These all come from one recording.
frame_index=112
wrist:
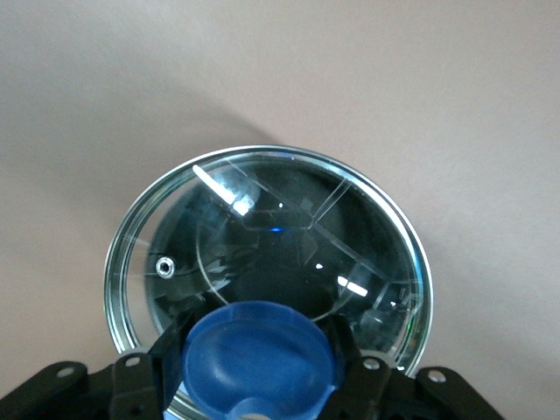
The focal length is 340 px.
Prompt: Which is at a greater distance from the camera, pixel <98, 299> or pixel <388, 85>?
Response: pixel <98, 299>

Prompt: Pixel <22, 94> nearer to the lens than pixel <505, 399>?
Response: yes

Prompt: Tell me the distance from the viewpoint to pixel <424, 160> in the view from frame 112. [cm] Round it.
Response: about 28 cm

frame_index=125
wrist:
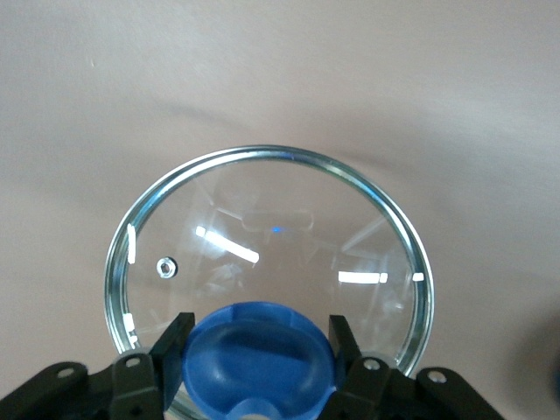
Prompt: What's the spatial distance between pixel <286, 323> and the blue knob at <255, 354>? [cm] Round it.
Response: about 2 cm

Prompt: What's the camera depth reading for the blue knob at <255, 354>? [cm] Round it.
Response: about 13 cm

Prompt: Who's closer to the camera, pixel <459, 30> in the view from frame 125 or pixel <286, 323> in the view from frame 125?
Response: pixel <286, 323> in the view from frame 125

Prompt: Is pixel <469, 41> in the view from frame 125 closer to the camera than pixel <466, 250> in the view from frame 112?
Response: yes

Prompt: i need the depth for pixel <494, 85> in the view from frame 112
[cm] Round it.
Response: about 26 cm

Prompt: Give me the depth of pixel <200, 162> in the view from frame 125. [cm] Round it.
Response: about 16 cm

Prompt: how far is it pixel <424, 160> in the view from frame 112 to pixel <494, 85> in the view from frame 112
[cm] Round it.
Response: about 8 cm

